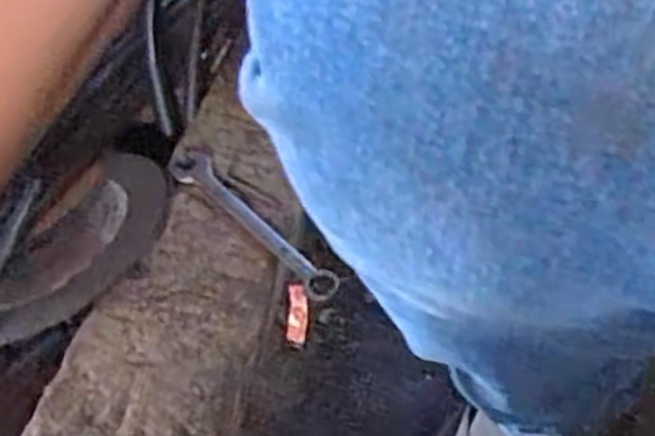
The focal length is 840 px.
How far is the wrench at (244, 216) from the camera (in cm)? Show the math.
Opposite edges: (175, 153), (335, 294)
Real size across the line of sight ≈ 16.5 cm
Apparent size = √((335 - 175)² + (294 - 153)²) = 213 px
Depth = focal length · real size / apparent size = 840 · 16.5 / 213 = 65.1 cm
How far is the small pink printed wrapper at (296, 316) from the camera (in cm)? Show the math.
Opposite edges: (300, 284), (295, 347)
Real size across the line of sight ≈ 5.0 cm
Apparent size = √((300 - 295)² + (347 - 284)²) = 63 px
Depth = focal length · real size / apparent size = 840 · 5.0 / 63 = 66.7 cm
